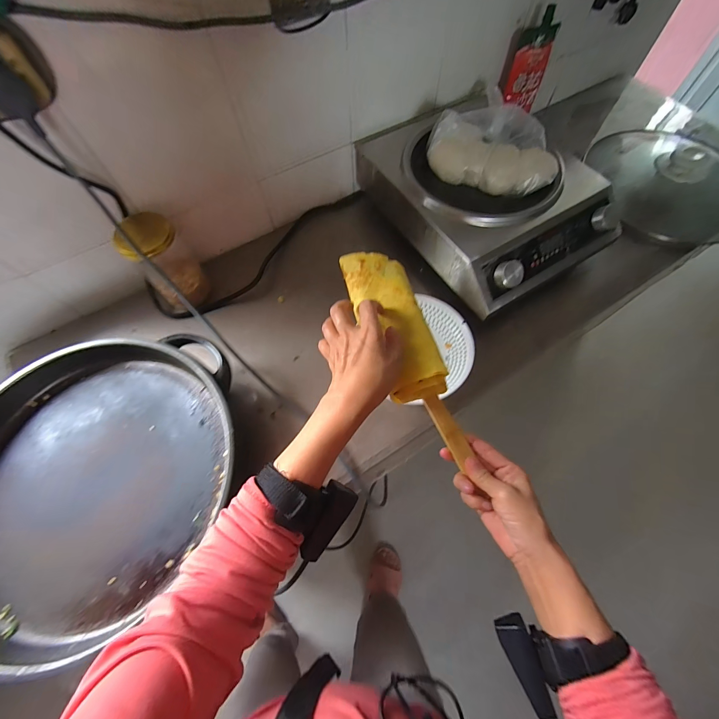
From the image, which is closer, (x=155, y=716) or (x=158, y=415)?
(x=155, y=716)

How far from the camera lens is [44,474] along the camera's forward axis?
1.379 feet

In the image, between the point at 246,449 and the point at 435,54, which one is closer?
the point at 246,449

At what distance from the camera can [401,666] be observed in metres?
0.526

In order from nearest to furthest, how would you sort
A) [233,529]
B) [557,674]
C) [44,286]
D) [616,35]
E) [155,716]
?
[155,716] < [233,529] < [557,674] < [44,286] < [616,35]

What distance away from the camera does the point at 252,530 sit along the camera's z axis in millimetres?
250

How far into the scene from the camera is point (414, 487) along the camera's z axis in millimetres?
1229

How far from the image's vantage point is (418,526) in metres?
1.187

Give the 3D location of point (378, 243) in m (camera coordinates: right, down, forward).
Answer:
(0.039, -0.241, 0.662)

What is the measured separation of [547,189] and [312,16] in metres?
0.436

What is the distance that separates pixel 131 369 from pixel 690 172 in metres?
1.113

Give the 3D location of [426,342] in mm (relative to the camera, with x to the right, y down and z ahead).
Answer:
(79, -20, 373)

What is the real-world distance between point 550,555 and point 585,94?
1.140m

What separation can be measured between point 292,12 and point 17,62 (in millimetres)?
317

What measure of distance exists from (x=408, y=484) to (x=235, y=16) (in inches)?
50.90

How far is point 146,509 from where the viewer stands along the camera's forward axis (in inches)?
15.59

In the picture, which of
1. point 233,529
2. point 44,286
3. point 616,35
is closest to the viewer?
point 233,529

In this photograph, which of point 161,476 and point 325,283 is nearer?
point 161,476

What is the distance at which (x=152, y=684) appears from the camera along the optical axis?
178 millimetres

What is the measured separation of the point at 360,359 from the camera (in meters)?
0.325

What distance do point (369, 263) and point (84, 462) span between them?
18.27 inches

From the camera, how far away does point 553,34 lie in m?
0.601

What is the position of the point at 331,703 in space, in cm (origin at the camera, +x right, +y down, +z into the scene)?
(-3.0, 37.4, 34.6)
